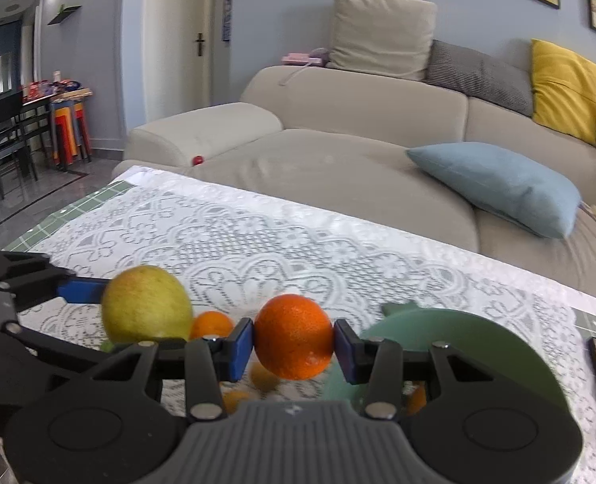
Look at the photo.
[request] depth of pixel x=320, y=32
Report lengths in centimeters. Roughly is fine.
[reply] 117
[request] how far past pixel x=358, y=284 is pixel x=506, y=156, depth-wise
Report lengths in centimeters. Roughly is fine.
[reply] 21
[request] Measure how far pixel x=320, y=32 and pixel x=110, y=168 are from each other. Report lengths in centimeters. Roughly is fine.
[reply] 185
[request] Is it the case that pixel x=110, y=168 is closer to the camera than pixel x=443, y=416? True or false?
[reply] false
